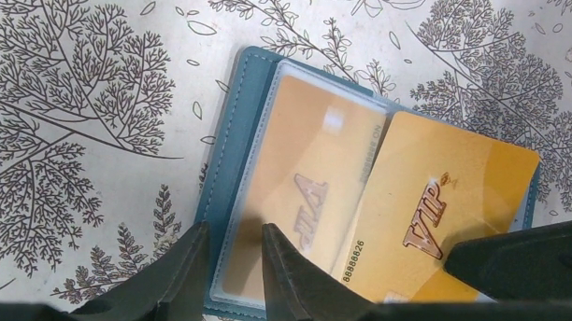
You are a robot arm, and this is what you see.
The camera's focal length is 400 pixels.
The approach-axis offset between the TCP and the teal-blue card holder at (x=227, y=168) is 0.021 meters.
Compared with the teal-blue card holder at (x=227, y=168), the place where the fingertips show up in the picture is lower.
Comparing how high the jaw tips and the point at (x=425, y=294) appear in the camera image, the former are higher.
